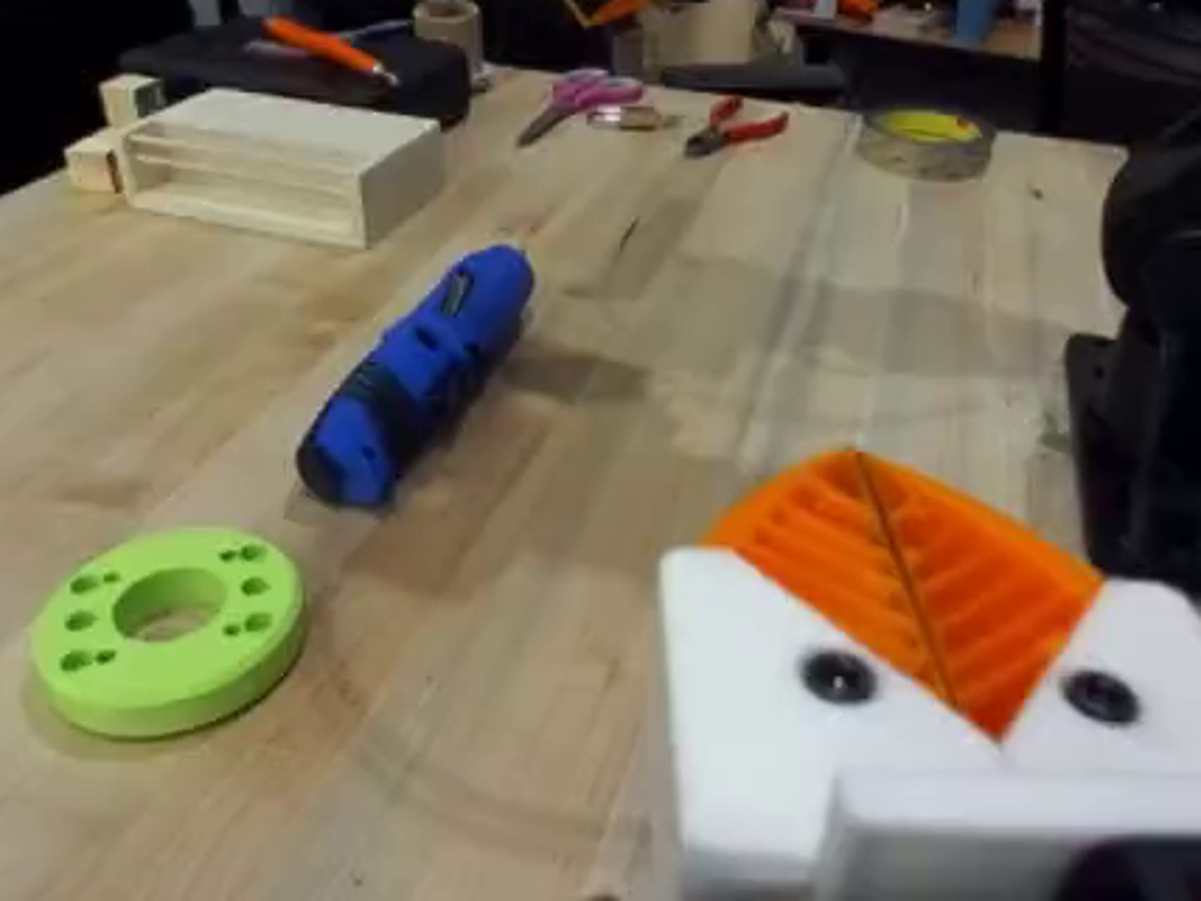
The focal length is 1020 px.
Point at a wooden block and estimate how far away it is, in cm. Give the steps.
Pixel: (298, 169)
Opposite edges: (122, 145), (439, 190)
Size in the image = √((439 - 122)² + (190 - 145)²) = 320 px
Physical size ≈ 21.0 cm
Depth = focal length × physical size / size in the image = 1020 × 21.0 / 320 = 66.9 cm
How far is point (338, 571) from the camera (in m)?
0.406
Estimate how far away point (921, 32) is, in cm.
181.3
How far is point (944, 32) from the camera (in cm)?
181.0
